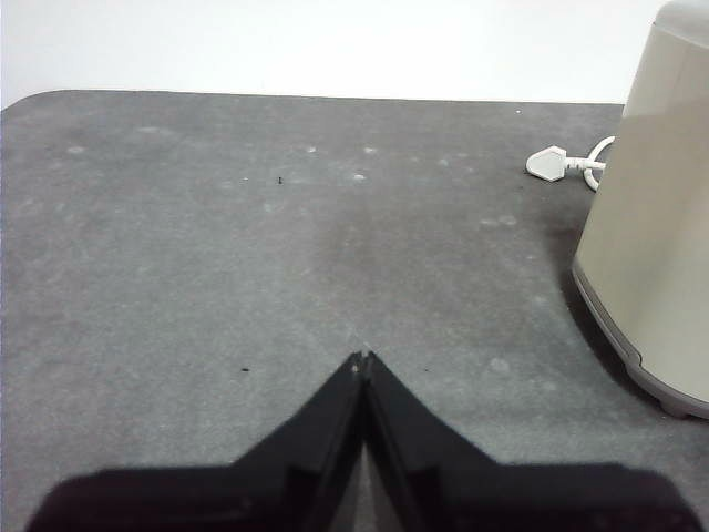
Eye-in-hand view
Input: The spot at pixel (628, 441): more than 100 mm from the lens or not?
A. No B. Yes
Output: B. Yes
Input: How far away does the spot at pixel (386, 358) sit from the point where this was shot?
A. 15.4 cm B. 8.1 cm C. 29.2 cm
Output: C. 29.2 cm
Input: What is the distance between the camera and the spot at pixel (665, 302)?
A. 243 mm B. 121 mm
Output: A. 243 mm
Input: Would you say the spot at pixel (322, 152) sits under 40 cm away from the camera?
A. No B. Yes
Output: A. No
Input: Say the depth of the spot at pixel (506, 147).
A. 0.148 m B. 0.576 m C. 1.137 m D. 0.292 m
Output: B. 0.576 m
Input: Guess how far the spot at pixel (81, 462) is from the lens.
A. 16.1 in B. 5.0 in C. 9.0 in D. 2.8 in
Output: C. 9.0 in
